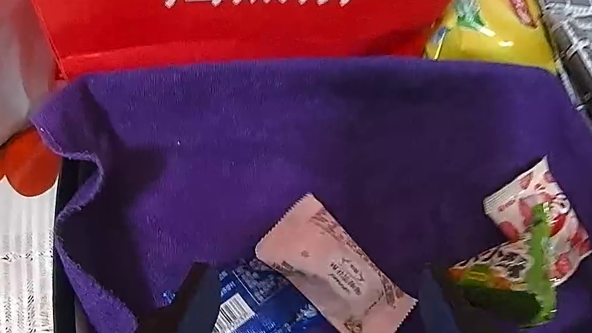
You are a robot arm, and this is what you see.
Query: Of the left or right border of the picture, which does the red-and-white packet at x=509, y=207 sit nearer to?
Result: right
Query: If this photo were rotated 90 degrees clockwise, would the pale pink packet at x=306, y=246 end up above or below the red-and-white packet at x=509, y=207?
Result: above
